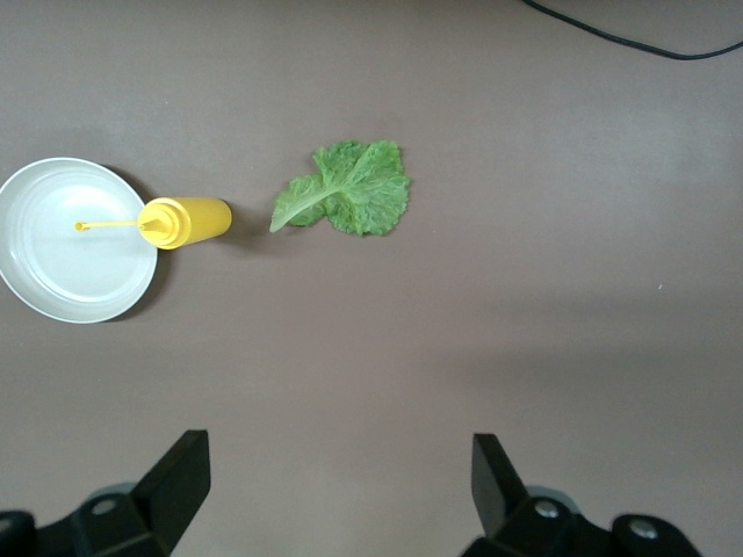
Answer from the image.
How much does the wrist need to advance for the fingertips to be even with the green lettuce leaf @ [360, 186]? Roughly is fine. 0.38 m
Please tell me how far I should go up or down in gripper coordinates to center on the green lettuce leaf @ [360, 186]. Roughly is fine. 0.13 m up
